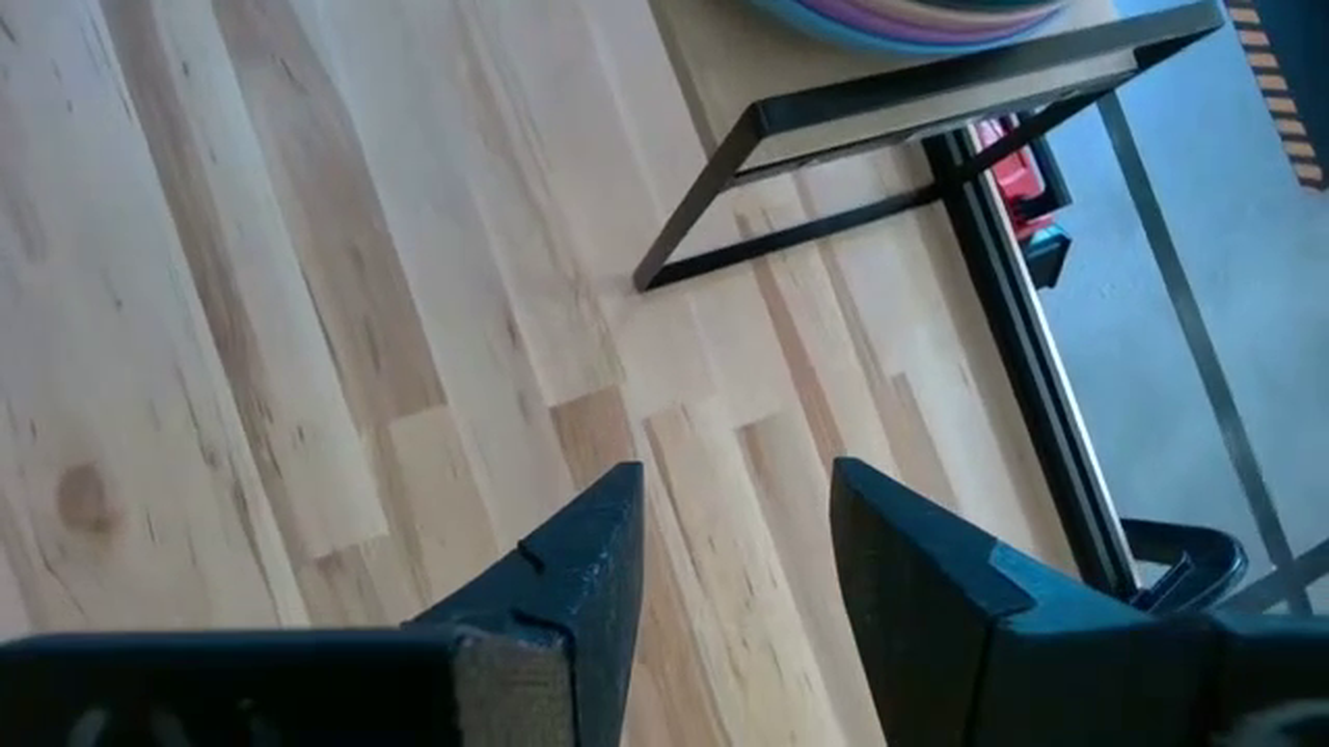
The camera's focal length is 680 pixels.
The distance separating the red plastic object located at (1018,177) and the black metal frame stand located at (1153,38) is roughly 85.4 centimetres.
